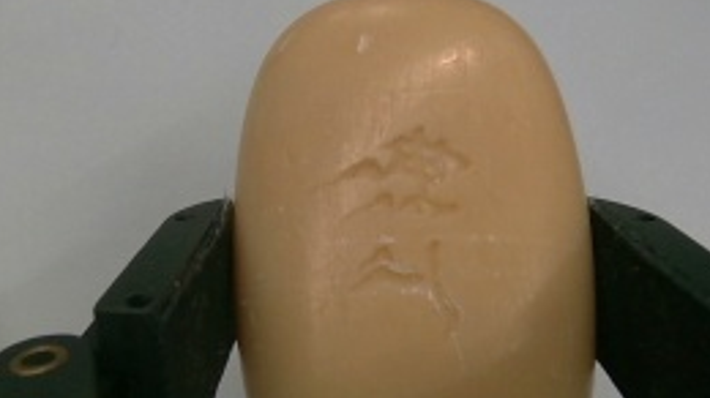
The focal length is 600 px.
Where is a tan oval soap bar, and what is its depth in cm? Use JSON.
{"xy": [413, 265], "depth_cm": 8.1}
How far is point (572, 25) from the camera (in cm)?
23.5
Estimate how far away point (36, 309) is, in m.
0.170
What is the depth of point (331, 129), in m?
0.085
